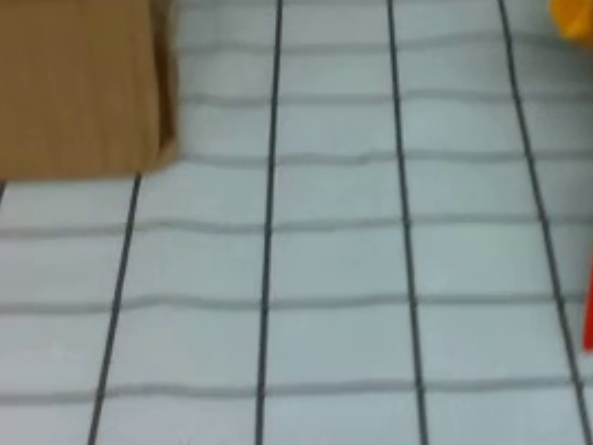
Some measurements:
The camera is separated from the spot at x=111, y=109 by 47.2 cm.
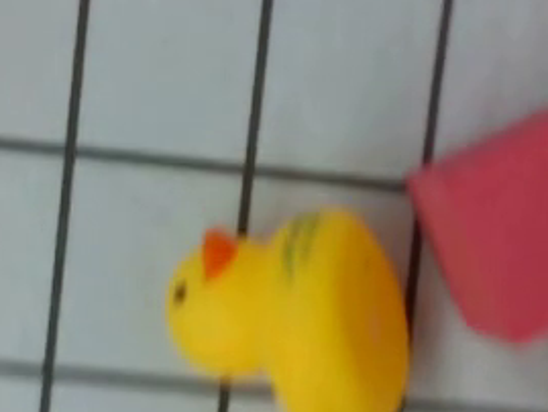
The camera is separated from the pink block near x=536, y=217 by 25.0 cm.
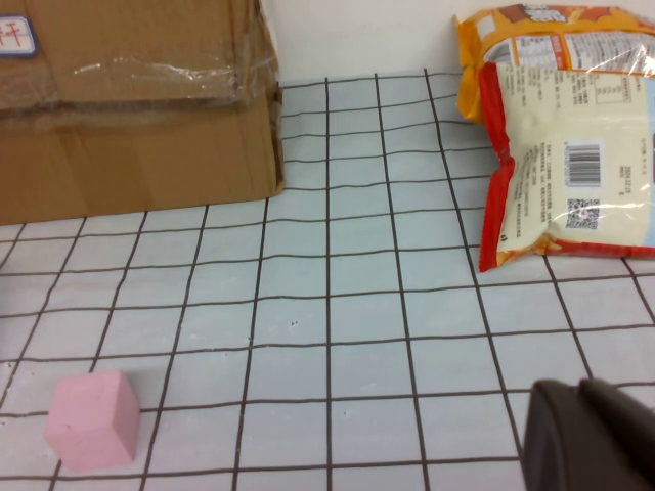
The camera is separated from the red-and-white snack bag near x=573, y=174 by 39.3 cm.
